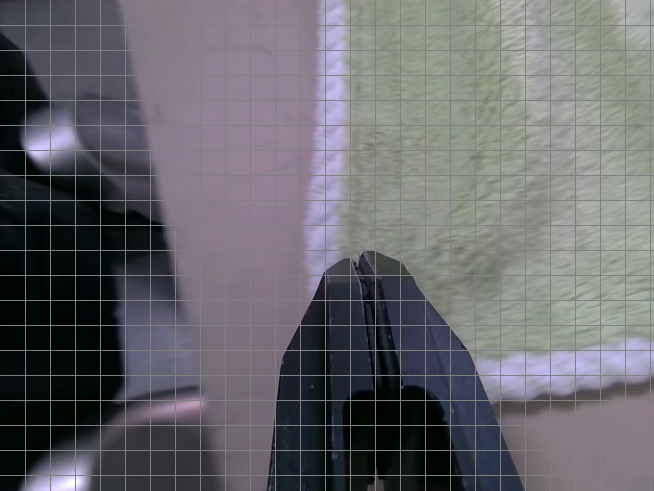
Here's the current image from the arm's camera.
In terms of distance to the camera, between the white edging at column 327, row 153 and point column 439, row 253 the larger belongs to the white edging at column 327, row 153.
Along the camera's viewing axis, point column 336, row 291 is 7.3 cm out.
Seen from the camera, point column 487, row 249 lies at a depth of 9.5 cm.
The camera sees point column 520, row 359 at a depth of 8.9 cm.
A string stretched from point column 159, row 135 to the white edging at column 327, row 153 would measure 5.4 cm.
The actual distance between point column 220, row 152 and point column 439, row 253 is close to 7.0 cm.
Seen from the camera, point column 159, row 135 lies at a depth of 12.6 cm.
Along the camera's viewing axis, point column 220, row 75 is 13.2 cm out.
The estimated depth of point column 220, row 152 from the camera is 12.1 cm.
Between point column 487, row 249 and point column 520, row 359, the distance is 2.6 cm.
